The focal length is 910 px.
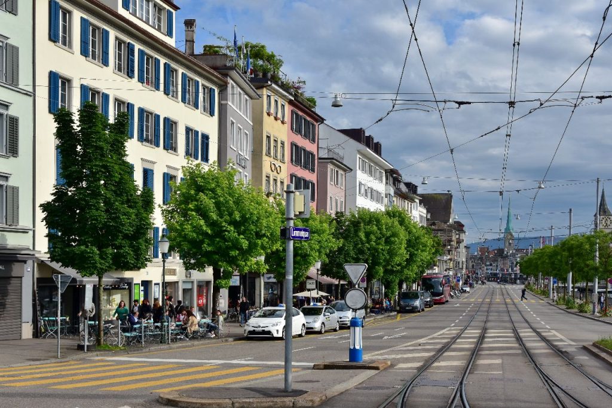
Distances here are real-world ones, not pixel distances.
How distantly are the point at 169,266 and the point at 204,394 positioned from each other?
33.2 meters

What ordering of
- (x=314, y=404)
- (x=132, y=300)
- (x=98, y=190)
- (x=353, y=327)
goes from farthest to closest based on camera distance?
(x=132, y=300), (x=98, y=190), (x=353, y=327), (x=314, y=404)

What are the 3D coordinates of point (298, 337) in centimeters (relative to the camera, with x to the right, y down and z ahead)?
(-33, 590, 4038)

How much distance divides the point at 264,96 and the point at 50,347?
125 ft

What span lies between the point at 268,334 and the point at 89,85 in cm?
1321

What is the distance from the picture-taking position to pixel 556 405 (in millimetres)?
15781

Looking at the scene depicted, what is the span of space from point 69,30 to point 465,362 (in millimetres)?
22411

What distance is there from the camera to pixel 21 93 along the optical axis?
34.7 m

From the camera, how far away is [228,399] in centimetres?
1528

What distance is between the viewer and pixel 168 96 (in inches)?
1895

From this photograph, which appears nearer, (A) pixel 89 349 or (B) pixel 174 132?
(A) pixel 89 349

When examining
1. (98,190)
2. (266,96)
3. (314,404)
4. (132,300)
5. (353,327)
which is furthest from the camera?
(266,96)

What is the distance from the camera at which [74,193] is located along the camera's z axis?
2945 centimetres

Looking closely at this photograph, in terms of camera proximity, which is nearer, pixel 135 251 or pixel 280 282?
pixel 135 251

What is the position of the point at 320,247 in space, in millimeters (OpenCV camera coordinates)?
(896, 2652, 55656)

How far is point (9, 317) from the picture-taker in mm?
33969

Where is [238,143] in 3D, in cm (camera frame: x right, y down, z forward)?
(-439, -396, 5931)

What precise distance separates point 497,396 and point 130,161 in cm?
2948

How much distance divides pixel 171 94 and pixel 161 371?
91.8ft

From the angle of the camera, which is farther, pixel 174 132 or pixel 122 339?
pixel 174 132

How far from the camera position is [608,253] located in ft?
230

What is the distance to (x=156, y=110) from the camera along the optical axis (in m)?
46.8

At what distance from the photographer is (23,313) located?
1367 inches
